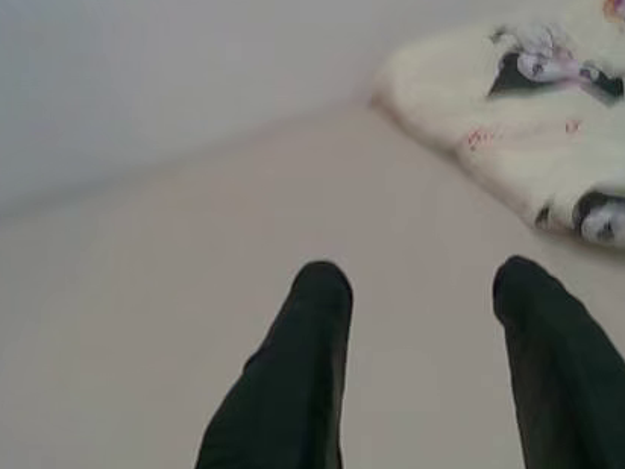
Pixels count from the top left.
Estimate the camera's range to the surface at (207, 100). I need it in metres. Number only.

0.882

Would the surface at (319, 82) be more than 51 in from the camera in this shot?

no

